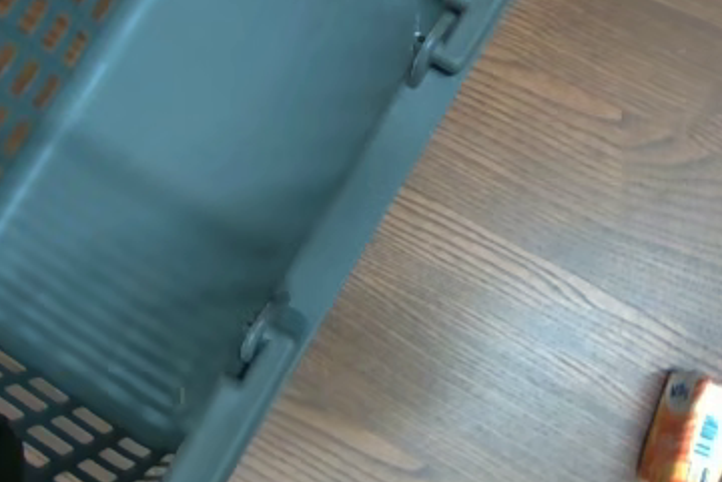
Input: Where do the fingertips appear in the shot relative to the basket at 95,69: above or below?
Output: The fingertips appear below the basket at 95,69 in the shot.
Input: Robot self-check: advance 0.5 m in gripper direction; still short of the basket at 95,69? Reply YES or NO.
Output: NO
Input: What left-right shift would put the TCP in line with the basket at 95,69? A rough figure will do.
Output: 0.20 m to the left to line up with the basket at 95,69.
